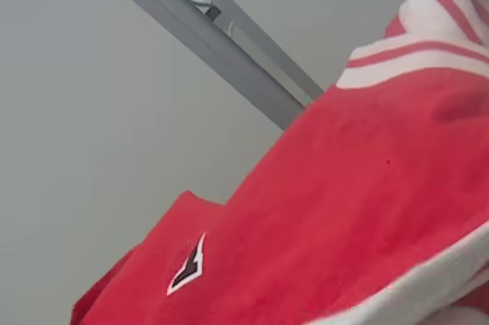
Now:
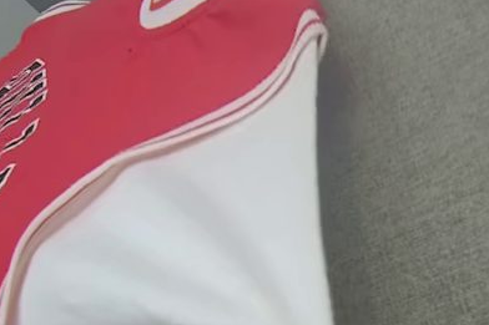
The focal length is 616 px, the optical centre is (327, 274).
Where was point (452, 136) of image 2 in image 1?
out of view
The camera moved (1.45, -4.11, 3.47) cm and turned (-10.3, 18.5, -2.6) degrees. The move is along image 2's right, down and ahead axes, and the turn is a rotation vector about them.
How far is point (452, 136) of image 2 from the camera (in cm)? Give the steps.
In image 1: out of view, so can't triangulate
Estimated depth ≈ 16.3 cm
